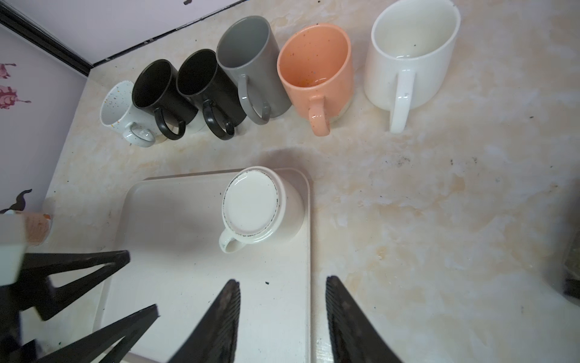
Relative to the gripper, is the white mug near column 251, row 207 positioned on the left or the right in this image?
left
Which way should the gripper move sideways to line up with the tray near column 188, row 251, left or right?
left
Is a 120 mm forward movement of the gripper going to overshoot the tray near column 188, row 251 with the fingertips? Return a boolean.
false
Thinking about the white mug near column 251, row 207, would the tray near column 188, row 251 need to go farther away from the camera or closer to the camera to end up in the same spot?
closer
